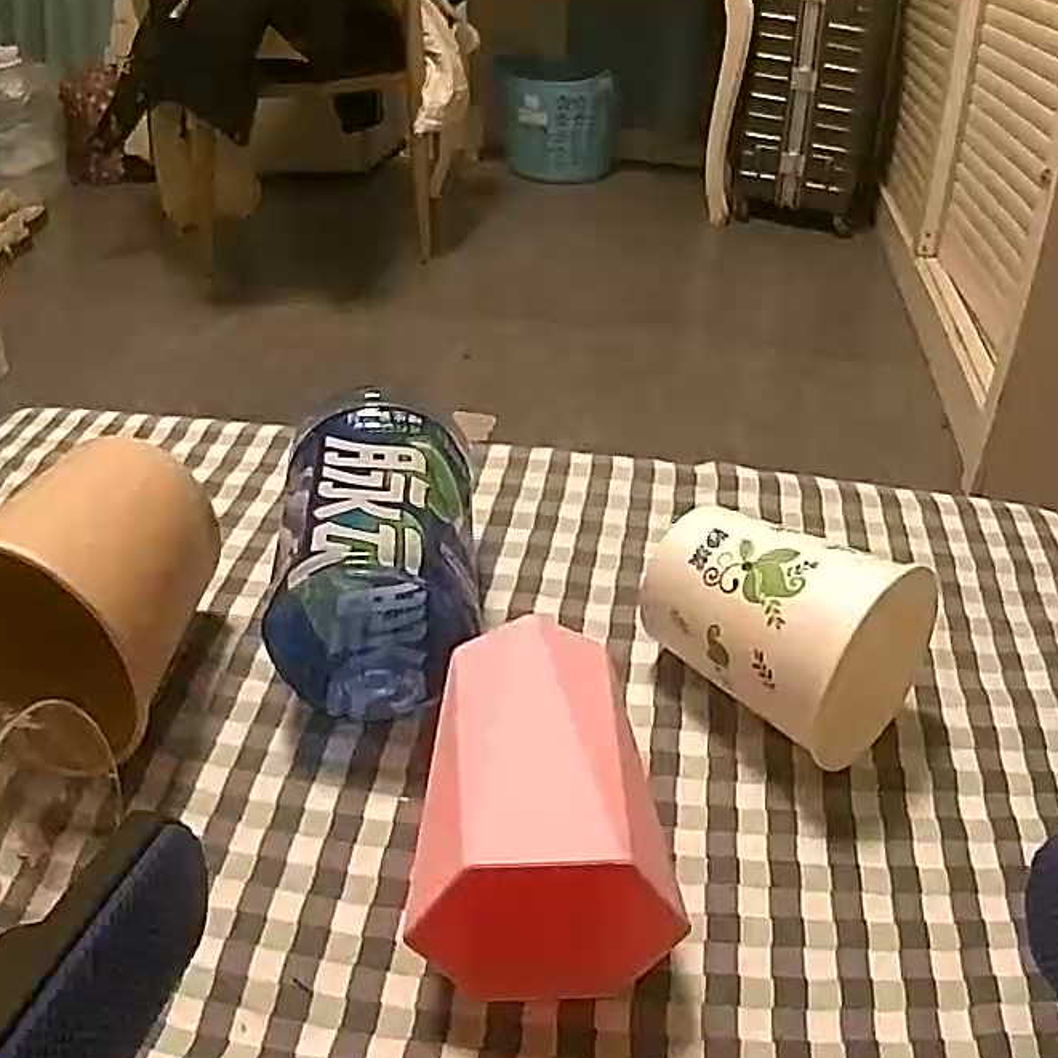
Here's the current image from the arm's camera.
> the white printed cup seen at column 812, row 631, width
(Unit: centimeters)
5.7 centimeters.
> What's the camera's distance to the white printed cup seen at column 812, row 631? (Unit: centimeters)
28.3 centimeters.
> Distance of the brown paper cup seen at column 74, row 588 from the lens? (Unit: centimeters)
24.3 centimeters.
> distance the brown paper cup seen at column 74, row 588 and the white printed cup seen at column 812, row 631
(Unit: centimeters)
21.1 centimeters.
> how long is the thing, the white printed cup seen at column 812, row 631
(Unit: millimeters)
95 millimeters.
